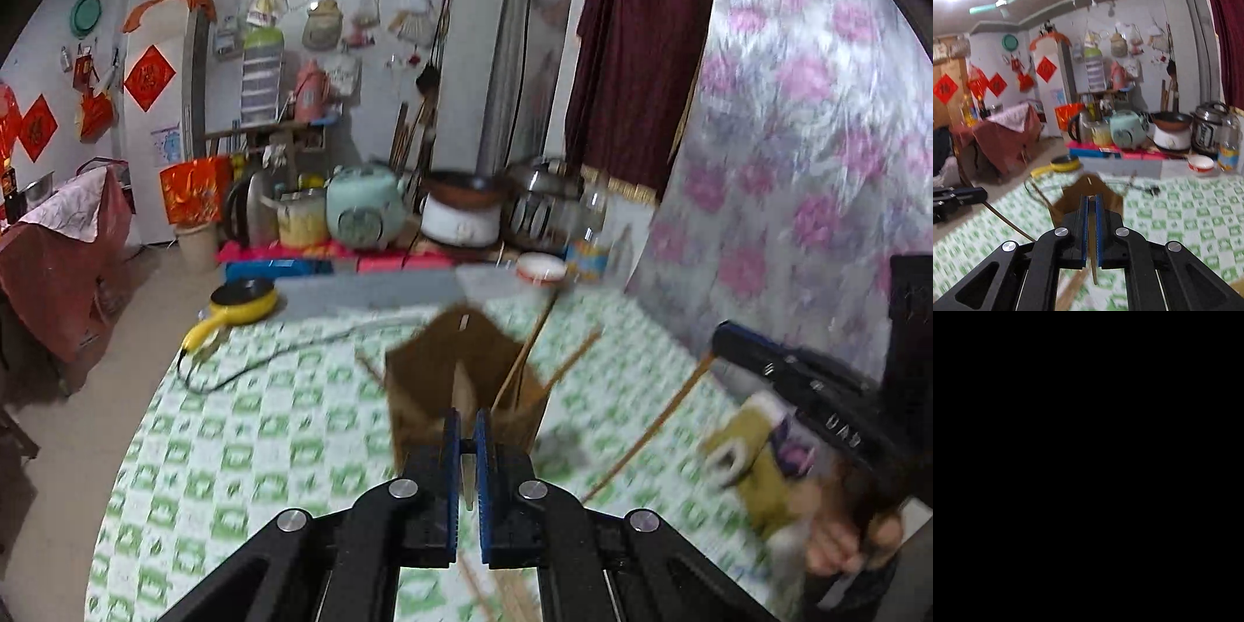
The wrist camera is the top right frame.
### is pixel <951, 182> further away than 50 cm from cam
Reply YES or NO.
YES

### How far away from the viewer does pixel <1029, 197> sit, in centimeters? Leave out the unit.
61.8

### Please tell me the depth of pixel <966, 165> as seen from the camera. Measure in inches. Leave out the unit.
72.1

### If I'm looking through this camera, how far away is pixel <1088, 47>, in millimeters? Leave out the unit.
2184

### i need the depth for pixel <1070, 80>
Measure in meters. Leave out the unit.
2.497

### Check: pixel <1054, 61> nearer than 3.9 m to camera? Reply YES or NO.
YES

